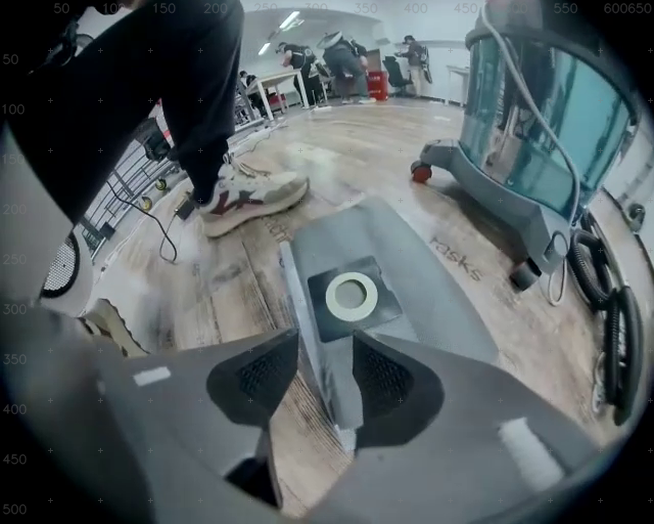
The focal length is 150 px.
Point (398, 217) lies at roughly 275 mm from the camera.
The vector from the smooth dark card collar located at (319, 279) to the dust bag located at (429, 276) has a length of 162 mm.
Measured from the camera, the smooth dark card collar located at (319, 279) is 227 mm away.
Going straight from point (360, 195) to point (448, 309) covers 274 mm.
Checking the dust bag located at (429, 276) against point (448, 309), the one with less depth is point (448, 309).
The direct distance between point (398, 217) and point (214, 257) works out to 394 mm.
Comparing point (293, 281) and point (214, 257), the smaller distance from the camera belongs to point (293, 281).
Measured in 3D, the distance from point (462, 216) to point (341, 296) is 289 mm.
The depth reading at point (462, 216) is 249 mm.
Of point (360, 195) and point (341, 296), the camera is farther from point (360, 195).
